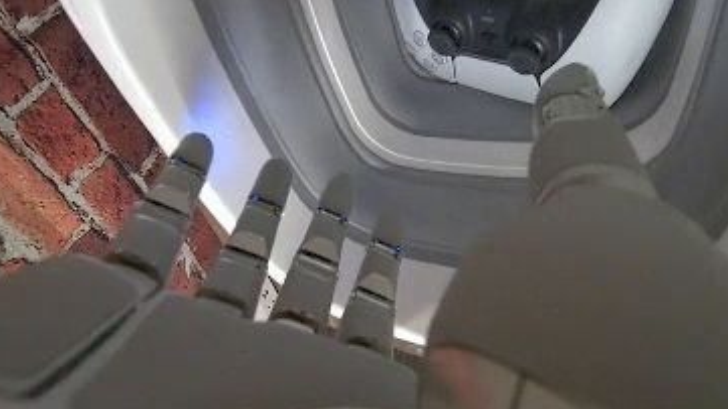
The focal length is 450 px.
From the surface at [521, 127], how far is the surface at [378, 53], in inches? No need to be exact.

4 in

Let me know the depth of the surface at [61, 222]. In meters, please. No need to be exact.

0.50 m

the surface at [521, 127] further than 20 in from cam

no

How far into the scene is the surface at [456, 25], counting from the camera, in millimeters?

253 mm

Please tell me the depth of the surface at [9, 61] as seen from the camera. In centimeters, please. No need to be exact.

43 cm

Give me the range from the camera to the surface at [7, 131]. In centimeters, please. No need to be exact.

43 cm

